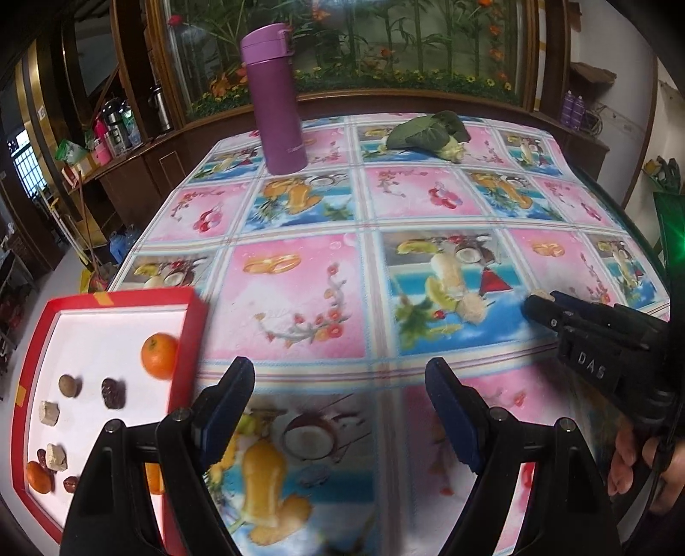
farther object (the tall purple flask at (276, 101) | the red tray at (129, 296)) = the tall purple flask
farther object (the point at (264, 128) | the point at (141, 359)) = the point at (264, 128)
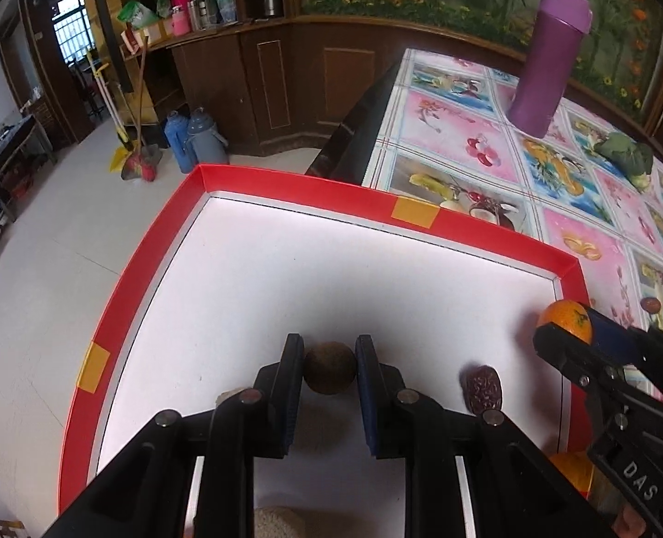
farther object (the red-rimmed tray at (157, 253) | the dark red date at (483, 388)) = the red-rimmed tray
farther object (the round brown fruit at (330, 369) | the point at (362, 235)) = the point at (362, 235)
